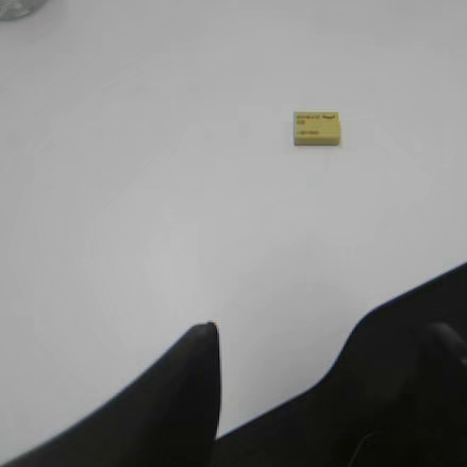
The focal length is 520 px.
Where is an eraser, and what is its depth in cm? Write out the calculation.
Pixel: (317, 128)
Opposite edges: (294, 129), (340, 129)
Span in the image = 340 - 294 = 46 px
Physical span ≈ 3.2 cm
Depth = focal length · physical span / span in the image = 520 · 3.2 / 46 = 36.2 cm
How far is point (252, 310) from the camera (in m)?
0.32
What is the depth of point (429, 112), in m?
0.38
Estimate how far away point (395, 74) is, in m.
0.39
